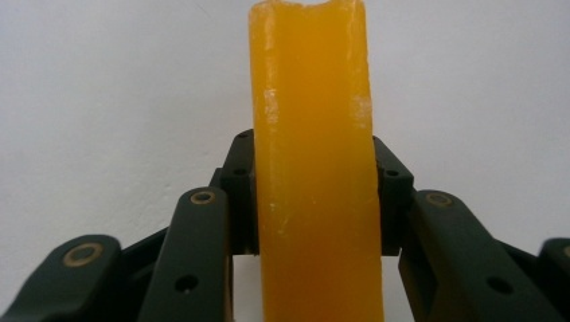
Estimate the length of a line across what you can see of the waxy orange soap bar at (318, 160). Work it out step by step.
Actual span ~ 3.3 cm
Opposite edges: (254, 164), (374, 158)
Apparent span = sqrt((374 - 254)**2 + (164 - 158)**2) = 120 px
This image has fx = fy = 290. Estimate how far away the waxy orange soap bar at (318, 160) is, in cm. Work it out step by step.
Depth = focal length * actual span / apparent span = 290 * 3.3 / 120 = 8.0 cm
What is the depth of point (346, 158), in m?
0.08
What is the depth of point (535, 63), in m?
0.14
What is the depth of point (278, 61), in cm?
7.9
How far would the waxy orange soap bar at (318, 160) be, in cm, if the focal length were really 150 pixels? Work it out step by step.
Depth = focal length * actual span / apparent span = 150 * 3.3 / 120 = 4.1 cm
